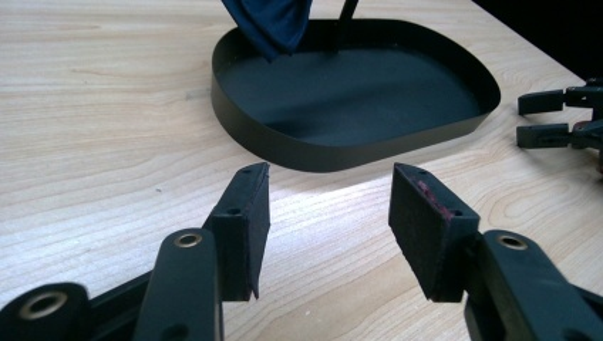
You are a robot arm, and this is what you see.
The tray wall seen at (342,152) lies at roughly 209 millimetres from the camera.
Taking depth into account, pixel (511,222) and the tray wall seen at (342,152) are 154 millimetres apart.
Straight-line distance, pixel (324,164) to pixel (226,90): 103 millimetres.
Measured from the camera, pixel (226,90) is 249 millimetres away.
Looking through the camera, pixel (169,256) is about 63 millimetres away.
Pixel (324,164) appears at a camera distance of 215 millimetres.
